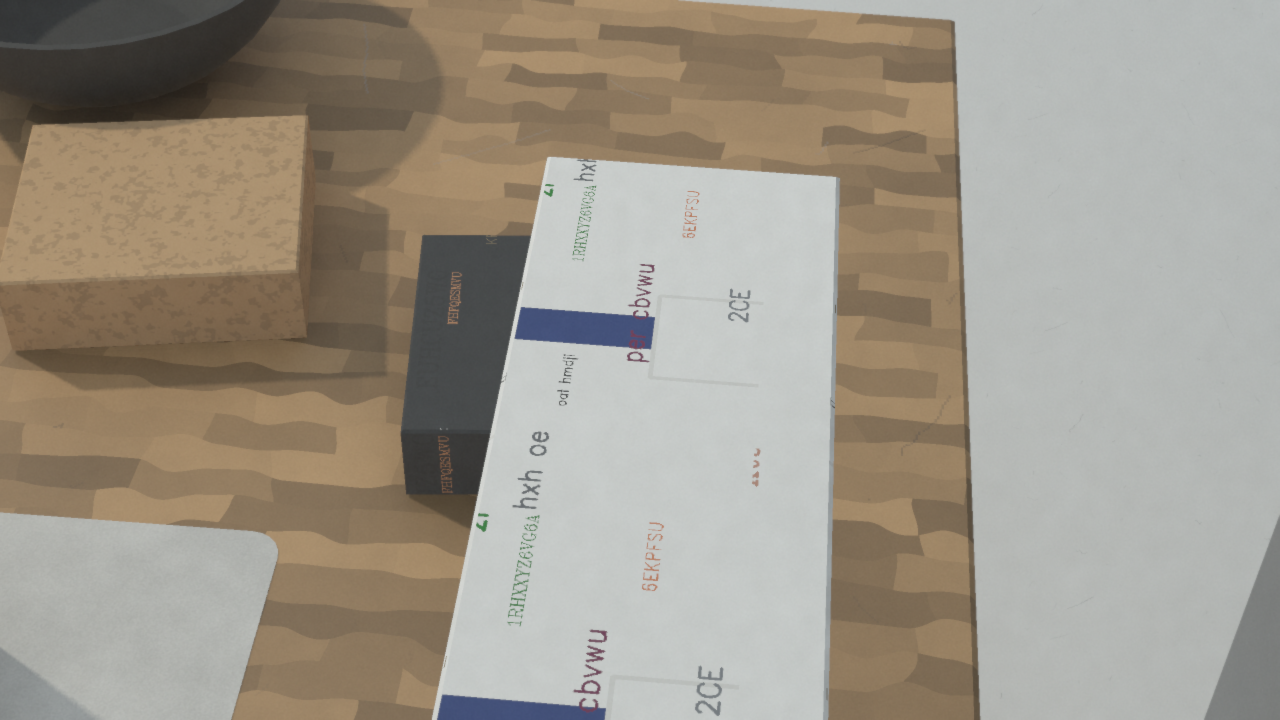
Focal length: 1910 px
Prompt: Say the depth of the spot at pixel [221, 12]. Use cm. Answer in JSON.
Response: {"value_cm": 66.0}

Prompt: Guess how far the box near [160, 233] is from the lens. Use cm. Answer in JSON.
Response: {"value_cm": 60.9}

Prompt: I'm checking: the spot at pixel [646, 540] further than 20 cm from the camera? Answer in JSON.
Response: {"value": true}

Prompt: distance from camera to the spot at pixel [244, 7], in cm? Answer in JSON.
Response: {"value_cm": 66.9}

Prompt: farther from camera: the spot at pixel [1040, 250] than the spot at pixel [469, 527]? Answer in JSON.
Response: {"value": true}

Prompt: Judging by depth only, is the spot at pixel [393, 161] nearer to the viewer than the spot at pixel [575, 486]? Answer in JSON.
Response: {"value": false}

